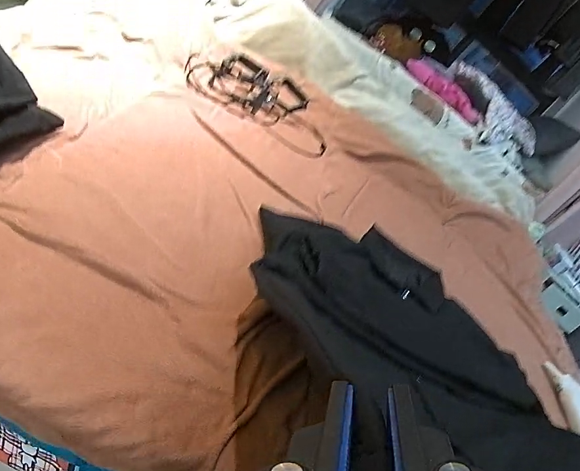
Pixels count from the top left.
The distance from the camera to pixel (348, 14) is 1995 mm.
Pixel (154, 370) sits 309 mm from the camera.
From where the picture was taken, pixel (268, 12) is about 1102 mm away.
In camera coordinates, pixel (374, 219) has a depth of 810 mm.
